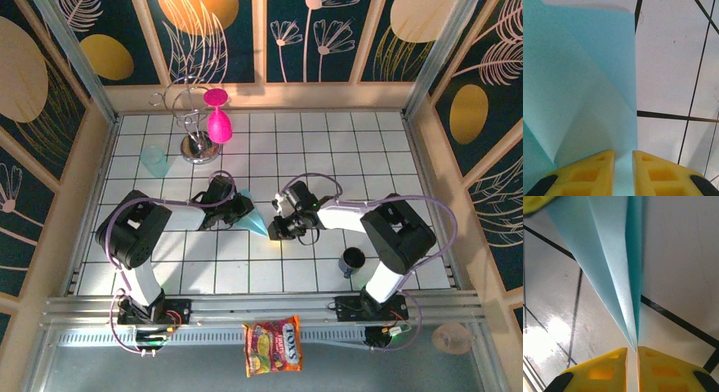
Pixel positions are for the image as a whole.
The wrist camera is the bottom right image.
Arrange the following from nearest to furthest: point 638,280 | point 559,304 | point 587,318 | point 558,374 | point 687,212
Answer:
point 687,212
point 638,280
point 587,318
point 559,304
point 558,374

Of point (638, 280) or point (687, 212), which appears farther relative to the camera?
point (638, 280)

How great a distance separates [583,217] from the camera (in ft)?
0.339

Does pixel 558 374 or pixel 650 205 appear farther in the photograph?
pixel 558 374

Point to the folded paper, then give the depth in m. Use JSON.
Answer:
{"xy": [616, 257], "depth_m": 0.091}

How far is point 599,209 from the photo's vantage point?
9.1 cm

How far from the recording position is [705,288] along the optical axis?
0.068m

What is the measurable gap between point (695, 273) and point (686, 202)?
30 millimetres

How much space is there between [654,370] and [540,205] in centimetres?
11.7

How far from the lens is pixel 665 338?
86 millimetres

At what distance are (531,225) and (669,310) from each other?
15.3cm

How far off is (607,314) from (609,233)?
0.053 meters

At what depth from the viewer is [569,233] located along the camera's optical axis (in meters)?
0.118

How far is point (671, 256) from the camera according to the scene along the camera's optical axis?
0.246ft

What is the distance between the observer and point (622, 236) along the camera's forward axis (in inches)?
3.36

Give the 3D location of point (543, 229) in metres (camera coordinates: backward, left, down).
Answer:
(-0.144, 0.068, -0.056)

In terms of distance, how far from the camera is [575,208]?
0.350 ft

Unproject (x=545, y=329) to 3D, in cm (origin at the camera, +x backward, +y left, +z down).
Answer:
(-18.8, 8.7, 4.1)
